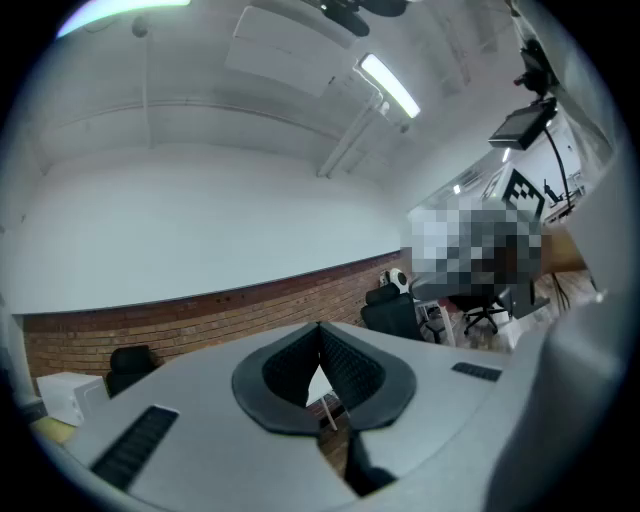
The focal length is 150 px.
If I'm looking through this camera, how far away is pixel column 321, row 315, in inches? ~54.9 inches.
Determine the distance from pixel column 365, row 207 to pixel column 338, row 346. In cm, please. ~261.9 centimeters.
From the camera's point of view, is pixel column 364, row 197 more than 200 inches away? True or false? False.
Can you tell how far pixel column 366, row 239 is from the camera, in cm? ~206.9 centimeters.
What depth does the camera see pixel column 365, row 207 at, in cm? ~243.5 centimeters.
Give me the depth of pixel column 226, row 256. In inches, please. ~40.2 inches.
